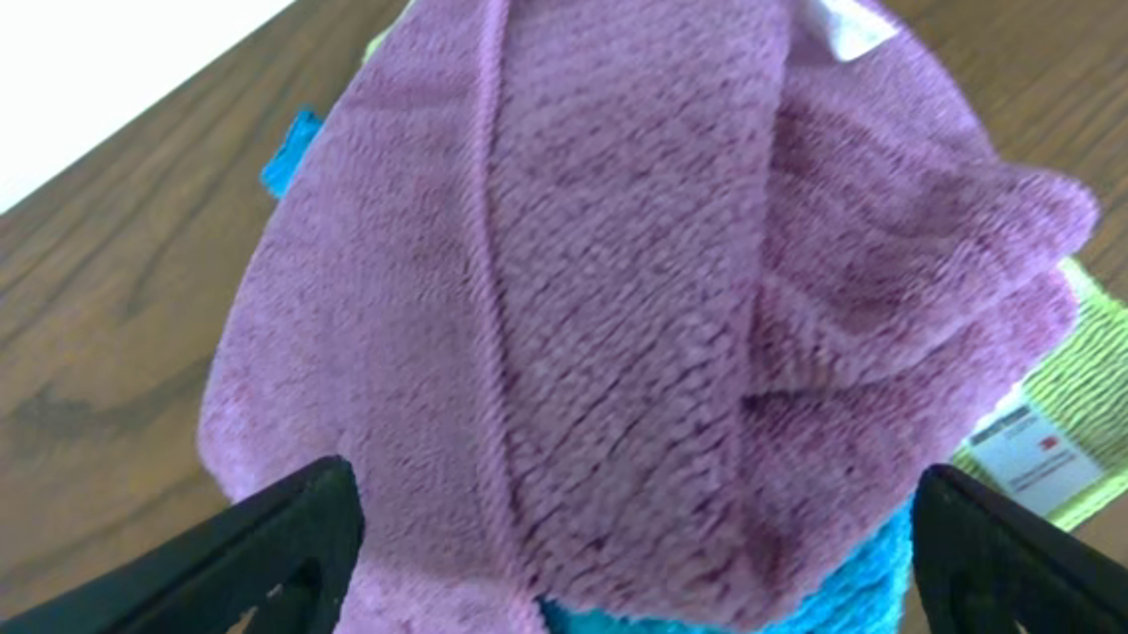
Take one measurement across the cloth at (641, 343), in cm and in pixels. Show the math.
True size ≈ 14.4 cm
Opposite edges: (355, 80), (857, 543)
Size in the image = √((857 - 355)² + (543 - 80)²) = 683 px
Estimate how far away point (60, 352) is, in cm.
19.8
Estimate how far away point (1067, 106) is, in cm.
18.2
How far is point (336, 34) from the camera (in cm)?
21.5
